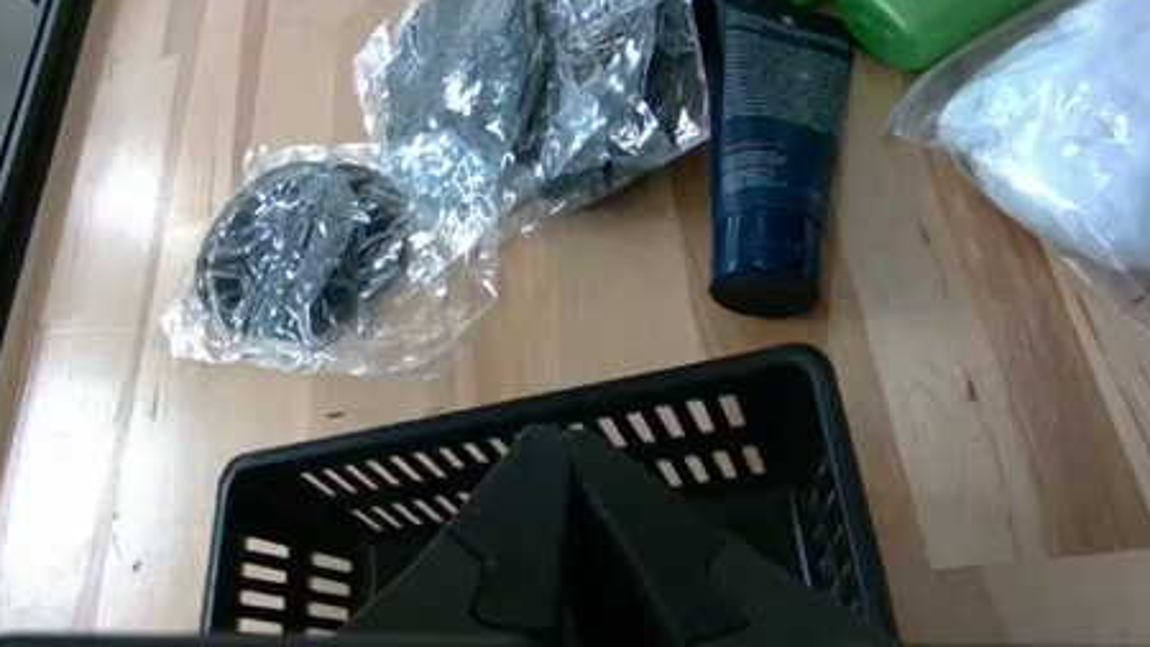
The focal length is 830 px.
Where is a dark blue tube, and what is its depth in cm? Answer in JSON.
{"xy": [783, 47], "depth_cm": 23.8}
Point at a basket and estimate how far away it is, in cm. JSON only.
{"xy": [336, 505], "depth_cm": 23.3}
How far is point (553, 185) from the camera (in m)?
0.261
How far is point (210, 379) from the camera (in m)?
0.317
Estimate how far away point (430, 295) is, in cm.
28.3
